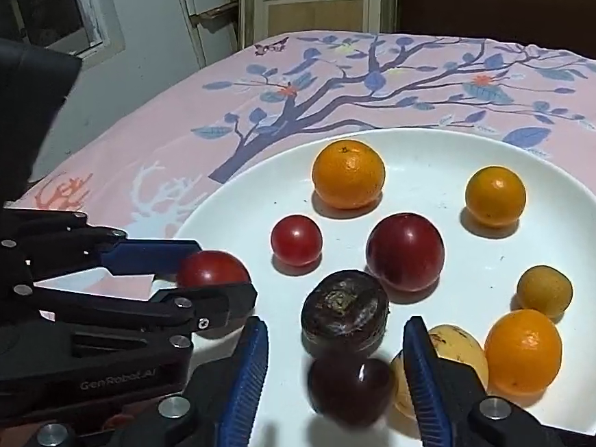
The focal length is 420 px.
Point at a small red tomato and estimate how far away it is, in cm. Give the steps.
Location: (294, 238)
Edges: (296, 214), (296, 267)
Apparent span = 267 − 214 = 53 px
Real span ≈ 2.9 cm
Distance from the camera = focal length × real span ÷ apparent span = 420 × 2.9 ÷ 53 = 23.0 cm
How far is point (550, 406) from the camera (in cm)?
15.0
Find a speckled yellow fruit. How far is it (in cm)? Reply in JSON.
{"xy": [454, 343], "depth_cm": 15.0}
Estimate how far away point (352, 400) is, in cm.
13.9
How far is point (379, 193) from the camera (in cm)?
27.5
